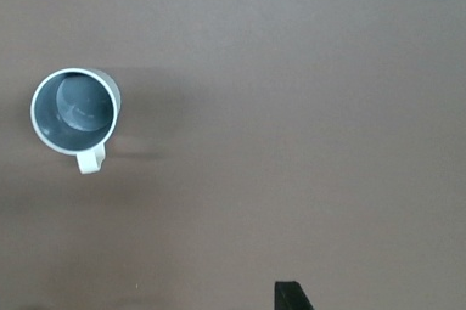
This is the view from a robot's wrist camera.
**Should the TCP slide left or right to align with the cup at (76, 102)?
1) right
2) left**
2

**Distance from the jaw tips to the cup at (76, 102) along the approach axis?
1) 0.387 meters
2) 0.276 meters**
1

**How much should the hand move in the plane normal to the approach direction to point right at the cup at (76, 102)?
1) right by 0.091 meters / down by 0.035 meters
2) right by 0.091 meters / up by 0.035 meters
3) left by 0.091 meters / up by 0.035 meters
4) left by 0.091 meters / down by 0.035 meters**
3

